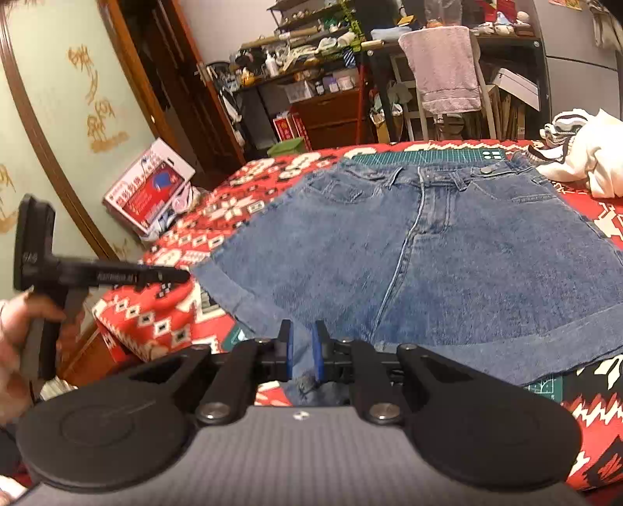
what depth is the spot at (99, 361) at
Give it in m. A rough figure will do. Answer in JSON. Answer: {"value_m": 1.22}
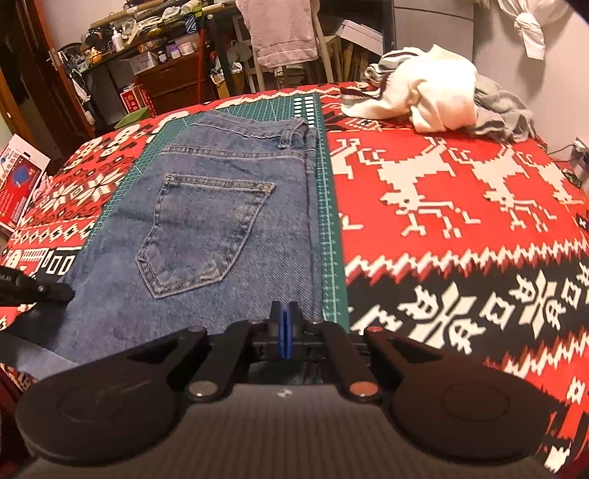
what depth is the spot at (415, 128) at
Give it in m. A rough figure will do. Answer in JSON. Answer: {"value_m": 0.30}
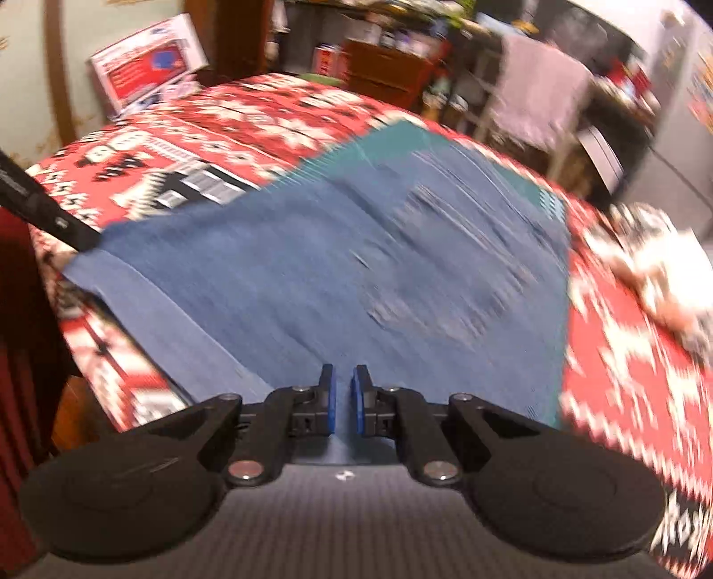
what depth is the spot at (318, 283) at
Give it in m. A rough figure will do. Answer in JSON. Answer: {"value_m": 0.21}
